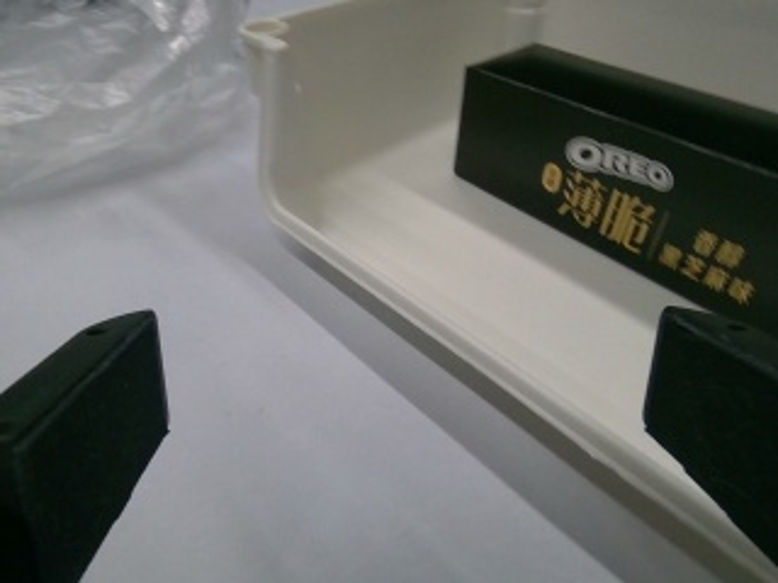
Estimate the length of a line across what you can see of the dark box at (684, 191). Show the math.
True size ~ 7.0 cm
Endpoints: (646, 274), (726, 100)
Apparent size = sqrt((726 - 646)**2 + (274 - 100)**2) = 192 px
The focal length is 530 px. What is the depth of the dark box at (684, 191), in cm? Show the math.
Depth = focal length * true size / apparent size = 530 * 7.0 / 192 = 19.3 cm
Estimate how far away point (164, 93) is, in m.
0.23
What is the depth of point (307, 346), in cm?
18.9
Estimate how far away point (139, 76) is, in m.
0.23
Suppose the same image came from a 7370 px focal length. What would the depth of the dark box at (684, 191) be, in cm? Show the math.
Depth = focal length * true size / apparent size = 7370 * 7.0 / 192 = 268.7 cm
